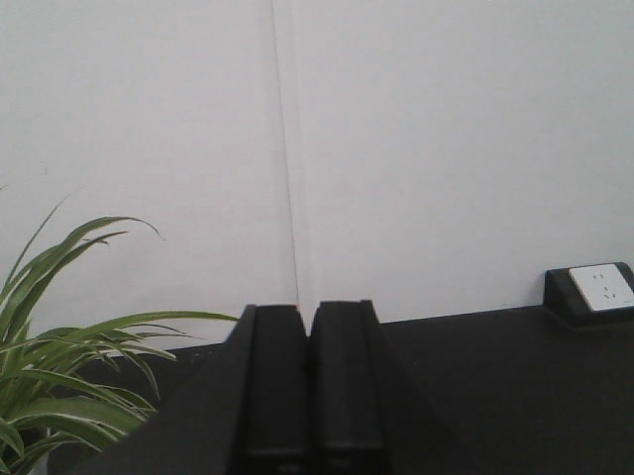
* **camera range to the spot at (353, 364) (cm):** 9.2
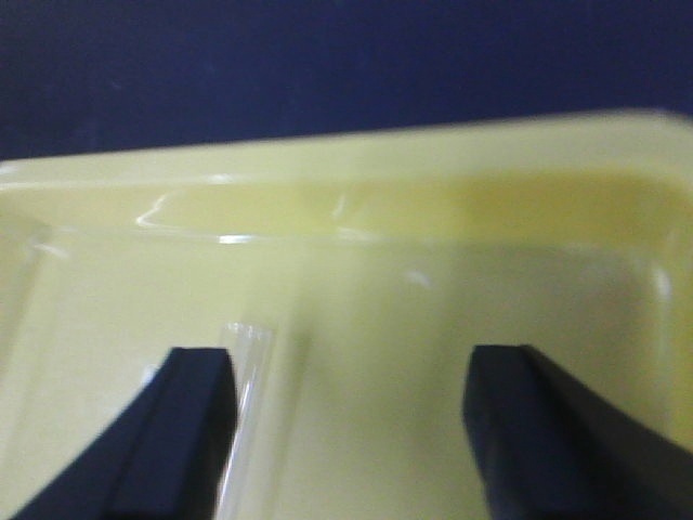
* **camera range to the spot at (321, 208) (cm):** 18.4
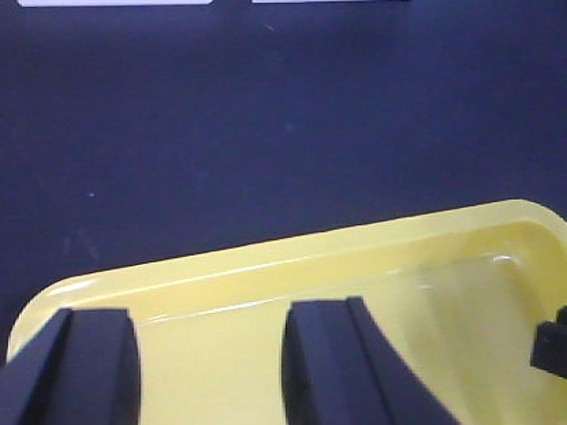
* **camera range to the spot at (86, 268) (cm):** 36.1
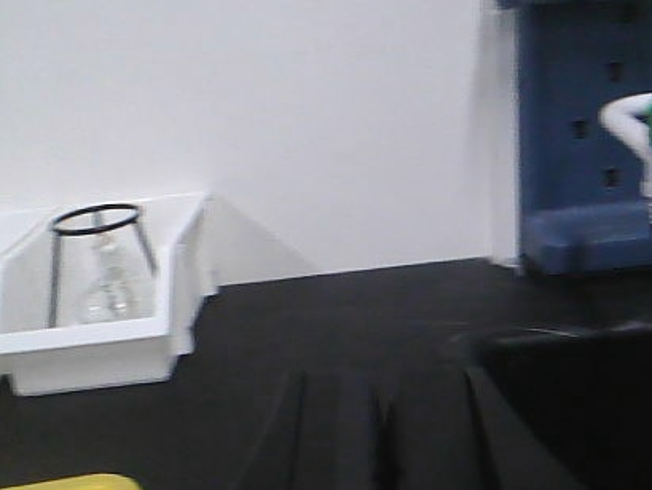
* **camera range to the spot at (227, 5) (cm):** 79.9
